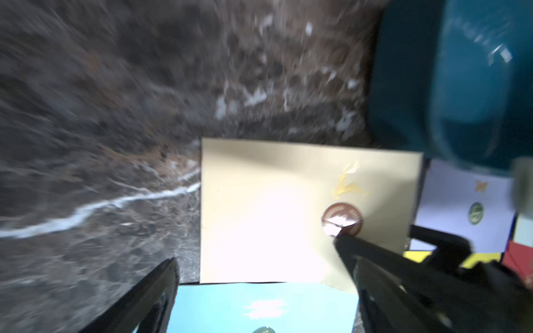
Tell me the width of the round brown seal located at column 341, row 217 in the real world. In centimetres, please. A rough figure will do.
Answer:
About 3 centimetres, judging by the image.
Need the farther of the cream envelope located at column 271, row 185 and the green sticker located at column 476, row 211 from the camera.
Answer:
The green sticker is the more distant one.
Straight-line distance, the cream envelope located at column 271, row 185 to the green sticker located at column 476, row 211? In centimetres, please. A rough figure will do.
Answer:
They're about 31 centimetres apart.
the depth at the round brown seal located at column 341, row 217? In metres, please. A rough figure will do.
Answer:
That's 0.15 metres.
